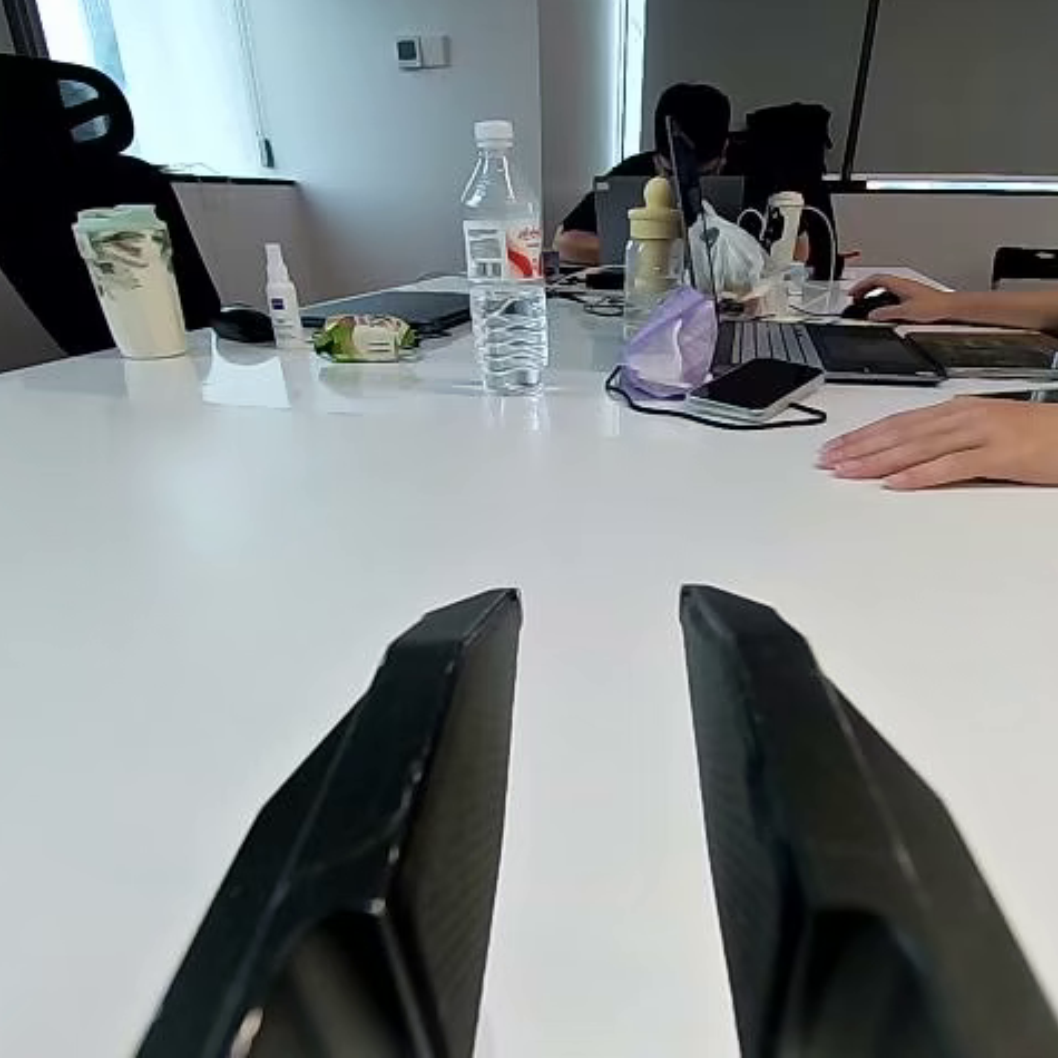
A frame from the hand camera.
Operator: Width of the purple bag greater than 3 cm? Reply YES or NO.
Robot: YES
